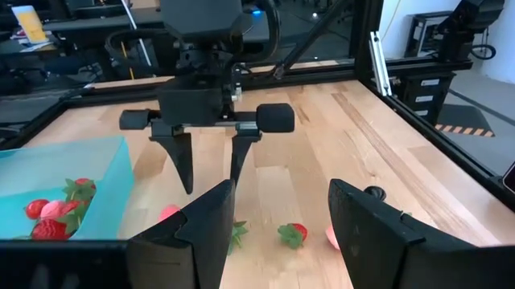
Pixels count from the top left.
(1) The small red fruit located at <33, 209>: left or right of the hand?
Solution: Left
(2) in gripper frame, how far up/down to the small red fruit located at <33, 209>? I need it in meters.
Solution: Down 0.125 m
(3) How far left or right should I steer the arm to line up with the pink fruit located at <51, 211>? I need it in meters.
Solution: Left 0.256 m
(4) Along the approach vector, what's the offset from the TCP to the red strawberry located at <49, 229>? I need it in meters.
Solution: Approximately 0.135 m
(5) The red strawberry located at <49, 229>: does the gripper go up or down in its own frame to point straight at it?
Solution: Down
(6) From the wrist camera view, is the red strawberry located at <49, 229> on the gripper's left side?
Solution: Yes
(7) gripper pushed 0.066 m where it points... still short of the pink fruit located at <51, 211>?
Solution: Yes
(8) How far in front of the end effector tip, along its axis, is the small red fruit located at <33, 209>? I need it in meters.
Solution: Approximately 0.174 m
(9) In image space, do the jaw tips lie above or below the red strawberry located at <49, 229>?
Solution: Above
